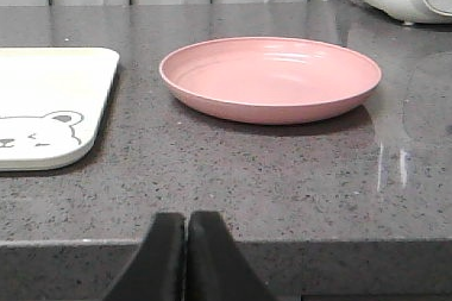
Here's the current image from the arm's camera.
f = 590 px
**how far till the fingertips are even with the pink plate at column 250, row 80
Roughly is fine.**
43 cm more.

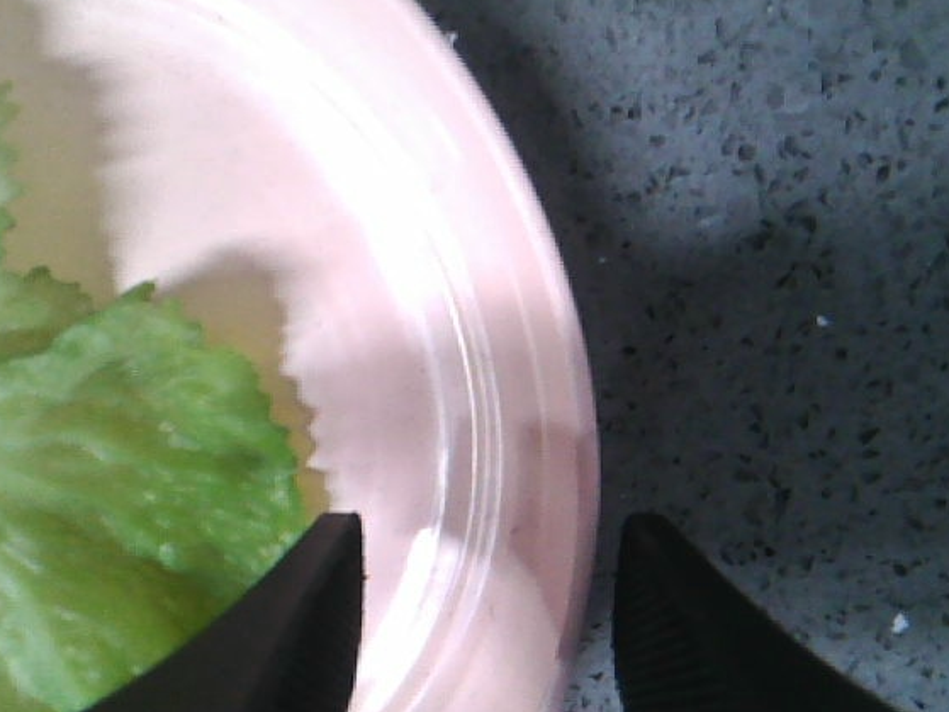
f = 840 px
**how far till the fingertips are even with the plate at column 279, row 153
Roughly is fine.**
4 cm more.

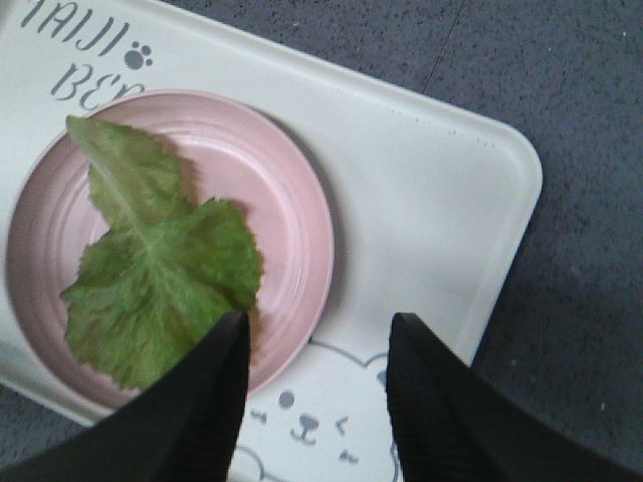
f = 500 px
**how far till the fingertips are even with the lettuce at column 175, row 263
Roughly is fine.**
16 cm more.

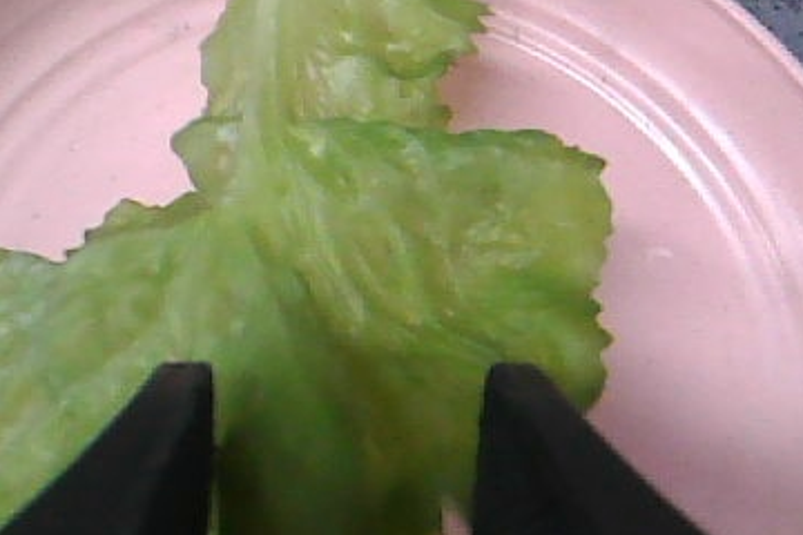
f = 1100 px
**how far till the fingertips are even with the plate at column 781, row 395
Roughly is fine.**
8 cm more.

